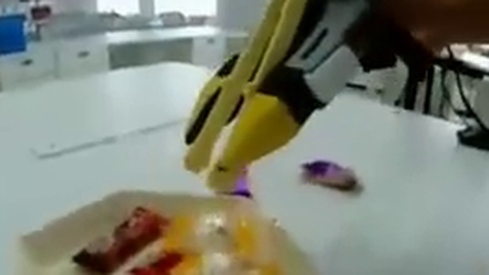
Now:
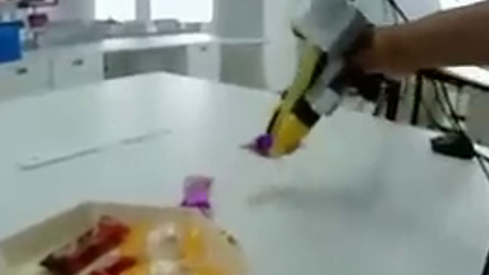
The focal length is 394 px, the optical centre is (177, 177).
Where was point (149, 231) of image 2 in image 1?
[193, 222]
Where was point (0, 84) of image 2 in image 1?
[5, 75]
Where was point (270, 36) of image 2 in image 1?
hidden
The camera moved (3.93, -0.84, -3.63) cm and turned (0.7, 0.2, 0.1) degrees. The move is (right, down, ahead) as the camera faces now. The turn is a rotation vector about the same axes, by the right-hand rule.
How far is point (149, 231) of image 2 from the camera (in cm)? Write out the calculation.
Match in image 1: (193, 222)
Lens distortion: small
With the camera's turn undone = (193, 222) rotated by (-0.7, -0.2, -0.1) degrees = (192, 227)
Shift in x = 192 − 149 = 43 px
Pixels from centre = 192 − 177 = 15 px
Depth = (focal length × move right − pixels from centre × move ahead) ÷ shift = (394 × 3.93 − 15 × (-3.63)) ÷ 43 = (1548.42 − (-54.45)) ÷ 43 = 1602.87 ÷ 43 = 37.3 cm
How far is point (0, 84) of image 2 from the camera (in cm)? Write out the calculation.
Match in image 1: (5, 75)
Lens distortion: too large to triangulate
Estimated depth ≈ 226.1 cm
